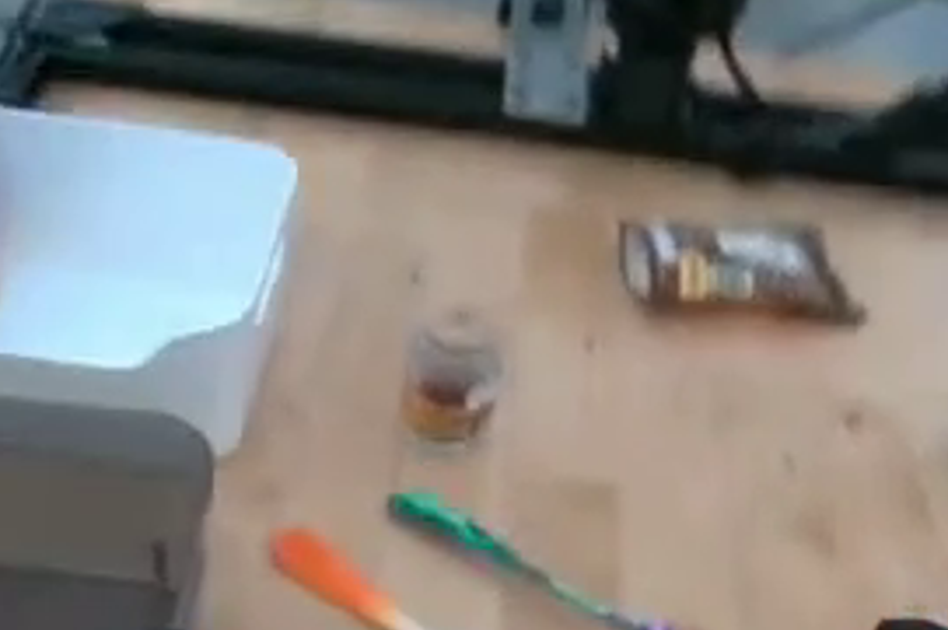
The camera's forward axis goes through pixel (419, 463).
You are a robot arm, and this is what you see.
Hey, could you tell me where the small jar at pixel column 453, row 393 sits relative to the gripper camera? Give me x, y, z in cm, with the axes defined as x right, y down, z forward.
(1.4, -2.9, 47.3)
